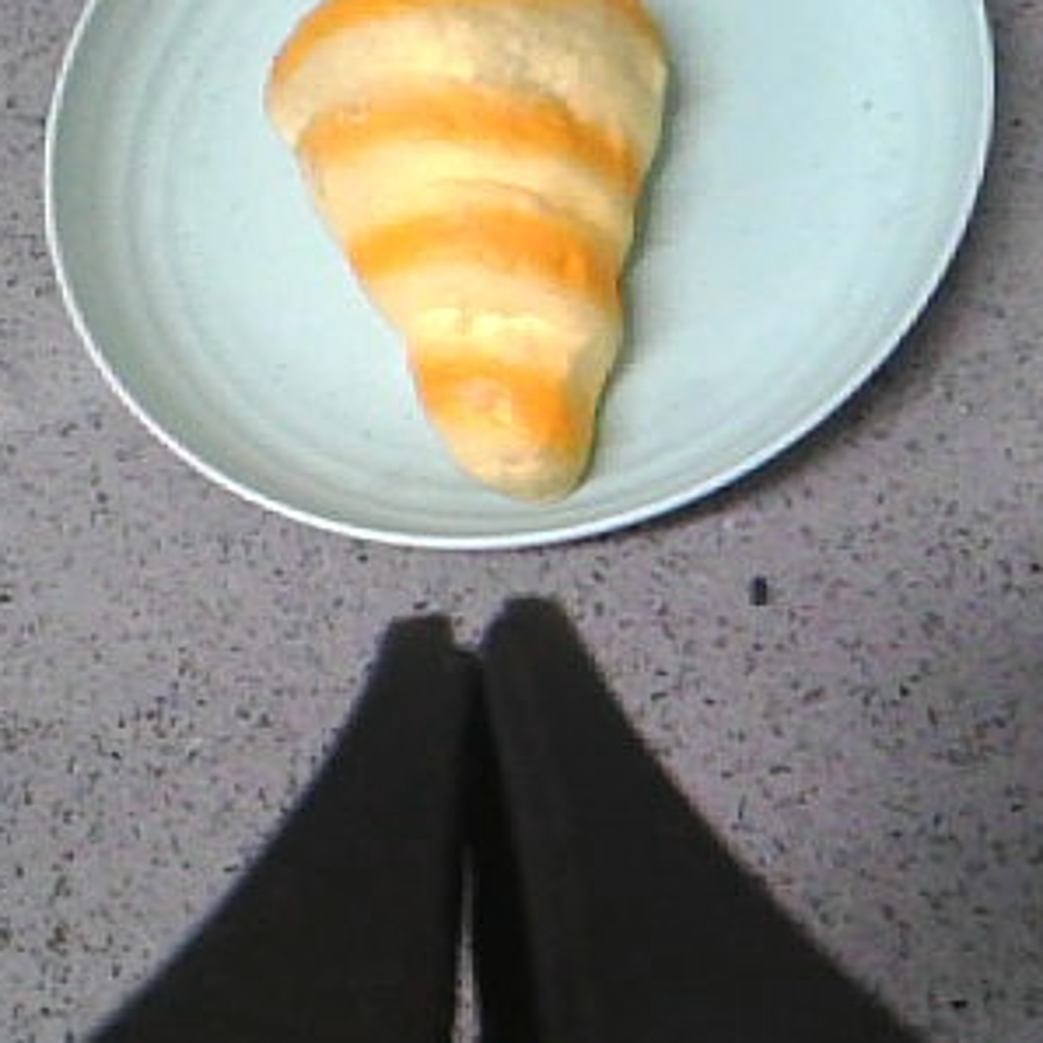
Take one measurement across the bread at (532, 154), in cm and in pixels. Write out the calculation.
Real span ~ 7.3 cm
Opposite edges: (349, 252), (664, 84)
Apparent span = sqrt((664 - 349)**2 + (252 - 84)**2) = 357 px
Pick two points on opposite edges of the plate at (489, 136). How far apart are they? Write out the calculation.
Real span ~ 19.8 cm
Opposite edges: (50, 136), (988, 136)
Apparent span = 988 - 50 = 938 px
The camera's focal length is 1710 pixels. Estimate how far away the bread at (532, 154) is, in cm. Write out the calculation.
Depth = focal length * real span / apparent span = 1710 * 7.3 / 357 = 35.0 cm
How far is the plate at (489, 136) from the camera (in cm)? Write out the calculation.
Depth = focal length * real span / apparent span = 1710 * 19.8 / 938 = 36.1 cm
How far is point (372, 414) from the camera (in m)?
0.355
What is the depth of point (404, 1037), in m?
0.068
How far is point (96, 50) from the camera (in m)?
0.387
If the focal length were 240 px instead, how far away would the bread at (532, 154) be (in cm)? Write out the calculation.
Depth = focal length * real span / apparent span = 240 * 7.3 / 357 = 4.9 cm
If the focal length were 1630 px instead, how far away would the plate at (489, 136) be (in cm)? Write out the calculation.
Depth = focal length * real span / apparent span = 1630 * 19.8 / 938 = 34.4 cm
